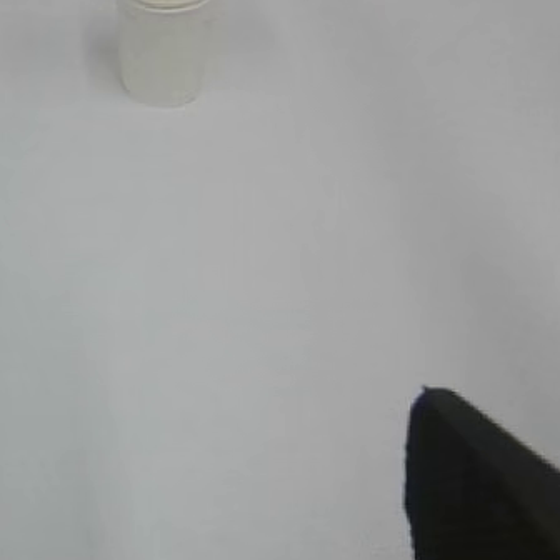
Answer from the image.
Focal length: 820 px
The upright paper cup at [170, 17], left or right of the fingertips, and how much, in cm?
left: 0.6 cm
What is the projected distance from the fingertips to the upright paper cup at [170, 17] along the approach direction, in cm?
37.5 cm
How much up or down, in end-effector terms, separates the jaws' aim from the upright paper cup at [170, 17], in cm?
up: 2.5 cm
